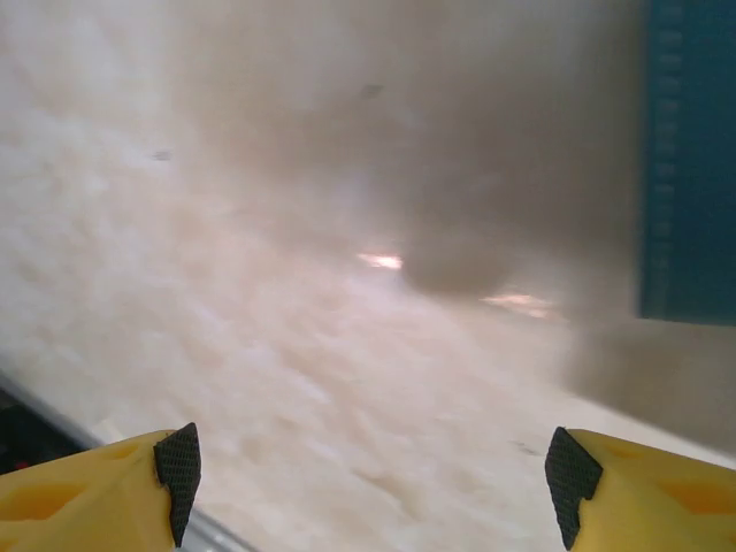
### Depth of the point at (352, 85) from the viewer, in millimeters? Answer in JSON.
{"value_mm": 103}

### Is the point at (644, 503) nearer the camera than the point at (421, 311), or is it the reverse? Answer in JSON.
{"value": "point at (644, 503)"}

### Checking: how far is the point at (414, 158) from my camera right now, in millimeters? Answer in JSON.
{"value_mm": 102}

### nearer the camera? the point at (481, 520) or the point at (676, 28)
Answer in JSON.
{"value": "point at (676, 28)"}

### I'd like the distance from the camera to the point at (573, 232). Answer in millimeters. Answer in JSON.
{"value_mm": 92}

